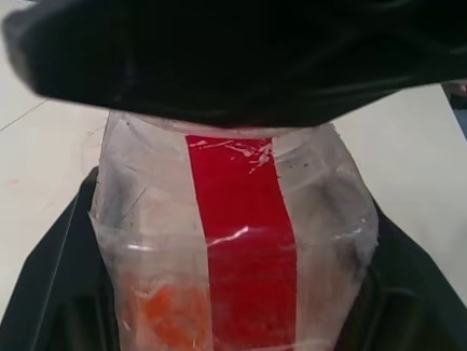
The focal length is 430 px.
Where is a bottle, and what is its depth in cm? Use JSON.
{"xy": [236, 234], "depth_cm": 5.6}
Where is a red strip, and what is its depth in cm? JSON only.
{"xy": [239, 197], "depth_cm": 5.9}
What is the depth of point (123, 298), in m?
0.061
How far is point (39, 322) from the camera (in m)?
0.054
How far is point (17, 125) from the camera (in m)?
0.356
